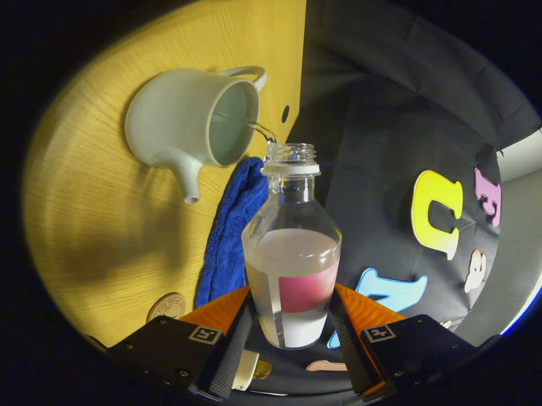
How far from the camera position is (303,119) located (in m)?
0.494

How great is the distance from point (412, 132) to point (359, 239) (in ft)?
1.511

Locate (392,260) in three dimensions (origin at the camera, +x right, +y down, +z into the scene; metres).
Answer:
(0.333, 0.182, 0.392)

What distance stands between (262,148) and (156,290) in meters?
0.386

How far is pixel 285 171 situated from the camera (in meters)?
0.083

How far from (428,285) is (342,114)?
70.1 centimetres

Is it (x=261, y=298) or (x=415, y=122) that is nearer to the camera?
(x=261, y=298)

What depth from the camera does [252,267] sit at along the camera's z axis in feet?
0.285

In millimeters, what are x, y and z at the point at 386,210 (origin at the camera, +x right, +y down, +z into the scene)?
(319, 22, 423)

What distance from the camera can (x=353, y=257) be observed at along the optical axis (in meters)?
0.411

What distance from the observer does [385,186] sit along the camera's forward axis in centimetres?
43.6

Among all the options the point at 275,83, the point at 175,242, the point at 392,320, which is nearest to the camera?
the point at 392,320

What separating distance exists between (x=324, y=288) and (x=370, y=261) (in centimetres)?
41.2

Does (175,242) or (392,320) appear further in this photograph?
(175,242)

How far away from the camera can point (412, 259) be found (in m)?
0.382

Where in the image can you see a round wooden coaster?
(170,306)

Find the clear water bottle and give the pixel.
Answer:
[292,254]

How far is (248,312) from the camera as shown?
97 mm

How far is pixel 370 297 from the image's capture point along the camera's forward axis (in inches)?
14.86
